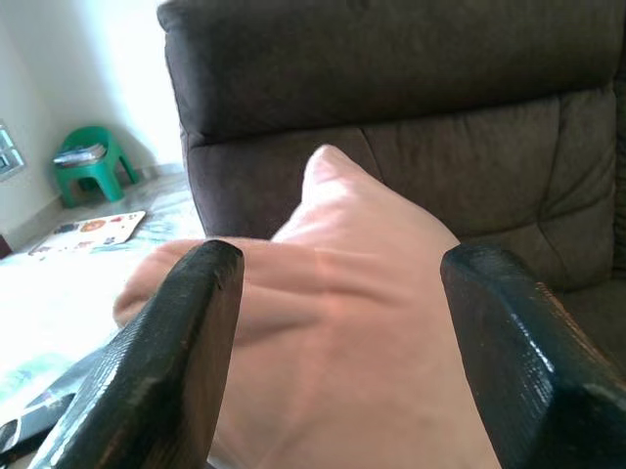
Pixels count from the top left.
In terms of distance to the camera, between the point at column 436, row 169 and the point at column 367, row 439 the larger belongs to the point at column 436, row 169.
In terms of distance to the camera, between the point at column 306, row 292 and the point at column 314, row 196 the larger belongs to the point at column 314, row 196.
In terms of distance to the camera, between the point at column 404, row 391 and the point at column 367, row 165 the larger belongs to the point at column 367, row 165.
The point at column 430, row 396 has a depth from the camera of 8.5 inches.
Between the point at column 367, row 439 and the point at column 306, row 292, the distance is 3.2 inches.
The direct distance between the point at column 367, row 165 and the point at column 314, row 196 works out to 8.5 inches.
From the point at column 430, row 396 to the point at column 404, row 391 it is 0.7 inches.
